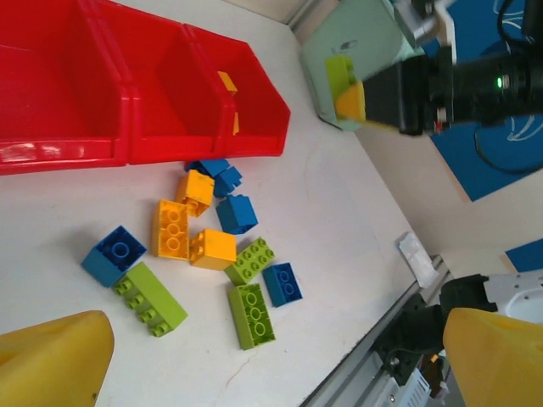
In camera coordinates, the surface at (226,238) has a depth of 0.363 metres.
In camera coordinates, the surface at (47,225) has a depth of 0.284 metres.
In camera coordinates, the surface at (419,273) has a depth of 0.677 metres.
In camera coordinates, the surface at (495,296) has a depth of 0.437 metres.
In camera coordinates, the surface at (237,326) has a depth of 0.349 metres.
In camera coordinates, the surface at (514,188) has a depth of 0.689 metres.
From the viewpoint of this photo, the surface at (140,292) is 0.278 metres away.
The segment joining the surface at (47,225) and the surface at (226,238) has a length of 0.165 metres.
